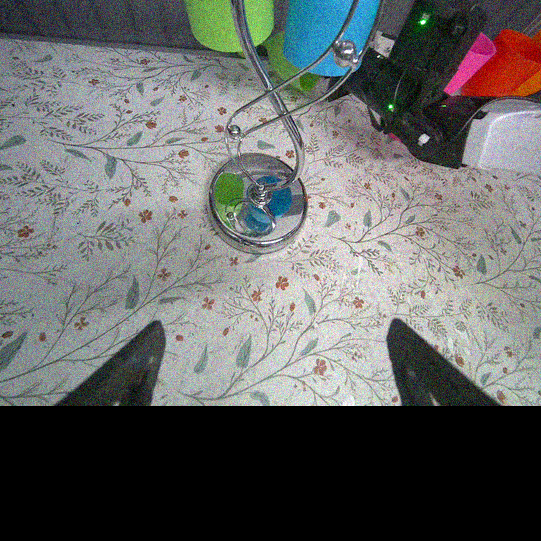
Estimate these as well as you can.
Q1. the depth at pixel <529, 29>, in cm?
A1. 56.0

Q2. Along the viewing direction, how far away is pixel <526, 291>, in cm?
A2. 34.8

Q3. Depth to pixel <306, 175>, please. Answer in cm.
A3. 37.9

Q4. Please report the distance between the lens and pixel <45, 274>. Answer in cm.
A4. 26.0

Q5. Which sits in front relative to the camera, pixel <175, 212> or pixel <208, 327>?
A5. pixel <208, 327>

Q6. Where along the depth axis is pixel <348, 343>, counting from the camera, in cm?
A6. 27.8

